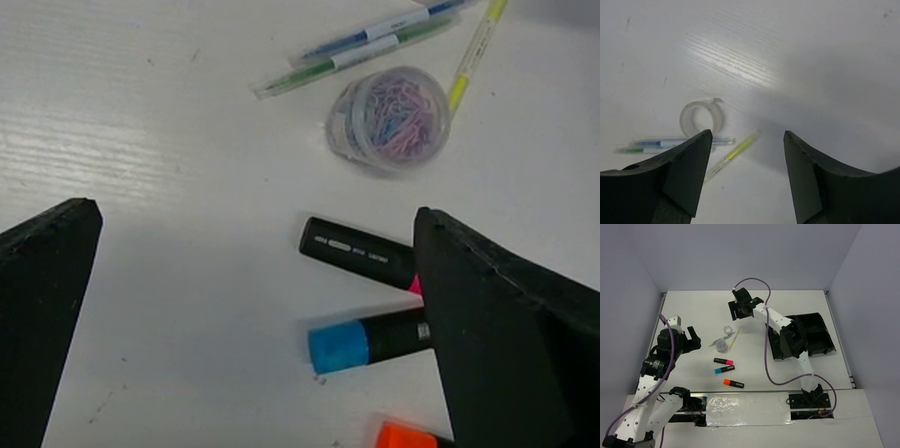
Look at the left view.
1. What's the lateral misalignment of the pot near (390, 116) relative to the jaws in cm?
right: 6.9 cm
